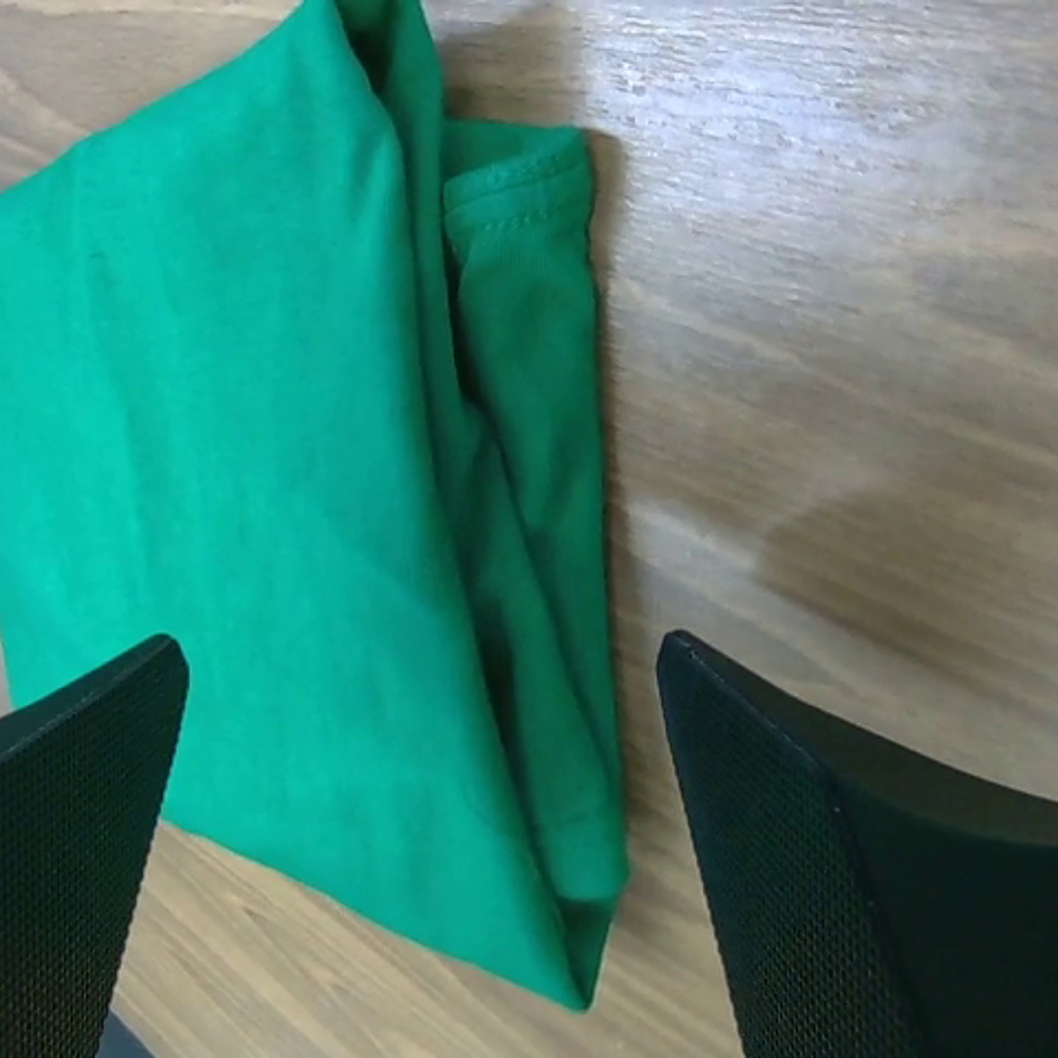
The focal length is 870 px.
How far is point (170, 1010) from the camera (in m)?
0.419
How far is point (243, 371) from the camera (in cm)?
18.4
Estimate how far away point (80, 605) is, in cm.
25.0
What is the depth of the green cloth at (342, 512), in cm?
18.7
